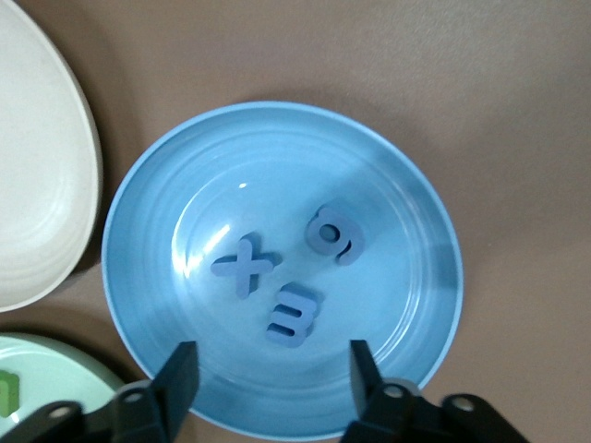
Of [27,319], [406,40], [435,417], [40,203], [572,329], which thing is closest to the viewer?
[435,417]

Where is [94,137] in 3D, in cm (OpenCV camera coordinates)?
(-11.0, -4.6, 19.3)

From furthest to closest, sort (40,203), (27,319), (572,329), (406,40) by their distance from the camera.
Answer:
(27,319) → (40,203) → (572,329) → (406,40)

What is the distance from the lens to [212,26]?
0.19 meters

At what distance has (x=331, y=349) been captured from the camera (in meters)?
0.22

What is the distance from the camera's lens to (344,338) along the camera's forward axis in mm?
219

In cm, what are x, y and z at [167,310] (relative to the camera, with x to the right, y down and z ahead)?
(-8.1, 5.5, 22.4)

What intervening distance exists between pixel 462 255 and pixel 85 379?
271 millimetres

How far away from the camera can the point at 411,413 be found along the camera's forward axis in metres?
0.10

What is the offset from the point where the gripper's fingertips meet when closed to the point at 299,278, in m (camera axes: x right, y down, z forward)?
(0.012, -0.027, 0.049)

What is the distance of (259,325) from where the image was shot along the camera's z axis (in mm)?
224

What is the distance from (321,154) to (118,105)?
122 millimetres

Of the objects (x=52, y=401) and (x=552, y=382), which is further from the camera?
(x=52, y=401)

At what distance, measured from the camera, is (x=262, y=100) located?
0.20m

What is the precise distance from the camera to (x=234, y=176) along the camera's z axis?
0.20 m

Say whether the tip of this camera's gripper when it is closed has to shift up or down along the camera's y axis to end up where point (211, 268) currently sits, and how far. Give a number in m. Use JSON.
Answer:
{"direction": "up", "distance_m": 0.033}

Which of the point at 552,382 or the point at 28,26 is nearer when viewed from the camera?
the point at 28,26

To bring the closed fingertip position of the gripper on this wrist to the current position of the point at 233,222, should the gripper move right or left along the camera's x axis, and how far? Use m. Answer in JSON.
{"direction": "left", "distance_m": 0.027}

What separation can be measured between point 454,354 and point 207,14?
24.2cm

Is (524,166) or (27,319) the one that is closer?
(524,166)

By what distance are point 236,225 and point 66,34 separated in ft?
0.47

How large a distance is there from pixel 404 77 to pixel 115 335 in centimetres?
24.8

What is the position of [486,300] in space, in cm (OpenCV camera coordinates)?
(11.0, 4.5, 20.7)

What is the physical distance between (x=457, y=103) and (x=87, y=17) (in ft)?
0.67

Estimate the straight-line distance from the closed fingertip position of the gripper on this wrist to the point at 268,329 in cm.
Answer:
5.7

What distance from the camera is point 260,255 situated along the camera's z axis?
21.3cm

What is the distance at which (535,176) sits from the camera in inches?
7.34
